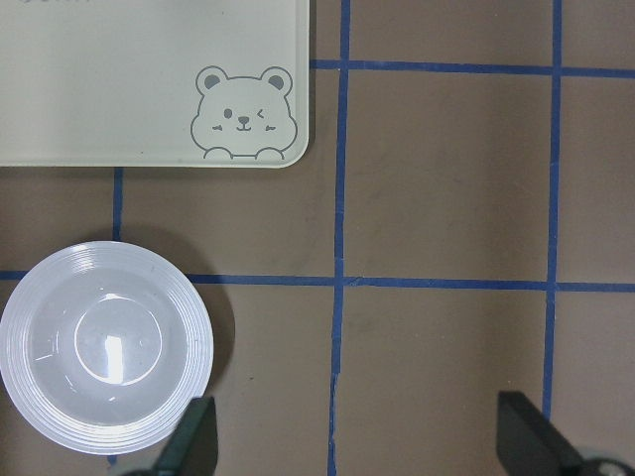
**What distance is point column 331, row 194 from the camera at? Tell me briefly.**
508 mm from the camera.

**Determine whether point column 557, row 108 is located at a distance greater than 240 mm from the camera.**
Yes.

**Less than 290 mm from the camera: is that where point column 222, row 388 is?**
No.

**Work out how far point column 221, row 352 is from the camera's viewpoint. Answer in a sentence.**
It's roughly 508 mm from the lens.

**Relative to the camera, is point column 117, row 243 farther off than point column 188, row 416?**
Yes.

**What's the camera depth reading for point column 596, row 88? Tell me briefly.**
Around 512 mm.

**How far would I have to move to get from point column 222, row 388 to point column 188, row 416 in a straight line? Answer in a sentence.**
I get 402 mm.

